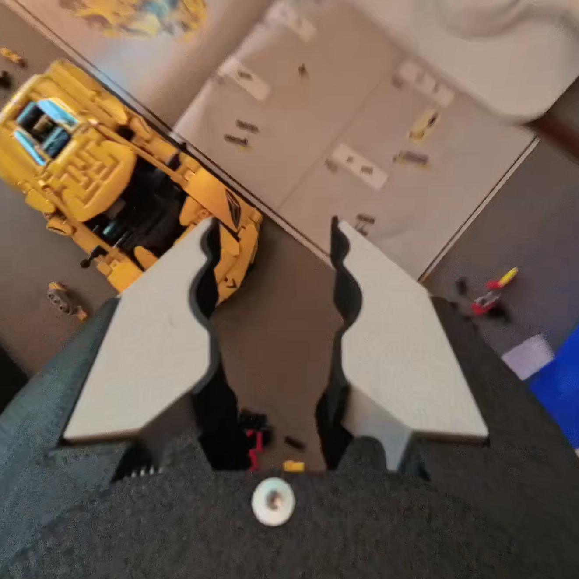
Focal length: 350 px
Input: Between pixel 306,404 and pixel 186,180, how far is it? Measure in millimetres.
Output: 212mm.
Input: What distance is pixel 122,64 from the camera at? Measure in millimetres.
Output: 317mm.
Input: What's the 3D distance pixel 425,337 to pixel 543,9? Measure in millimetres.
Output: 373mm.
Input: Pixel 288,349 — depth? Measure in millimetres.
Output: 313mm.
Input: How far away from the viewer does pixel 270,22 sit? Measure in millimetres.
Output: 297mm.
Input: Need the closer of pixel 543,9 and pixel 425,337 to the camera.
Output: Pixel 425,337.
